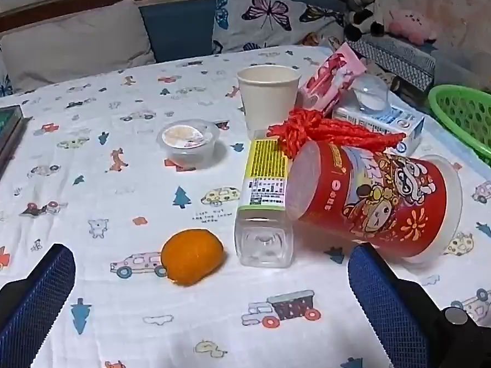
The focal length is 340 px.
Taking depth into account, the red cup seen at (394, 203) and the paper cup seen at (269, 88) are 8.1 inches apart.
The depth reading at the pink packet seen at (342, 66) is 14.6 inches.
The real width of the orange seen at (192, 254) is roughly 1.8 inches.
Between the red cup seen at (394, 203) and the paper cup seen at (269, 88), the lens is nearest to the red cup.
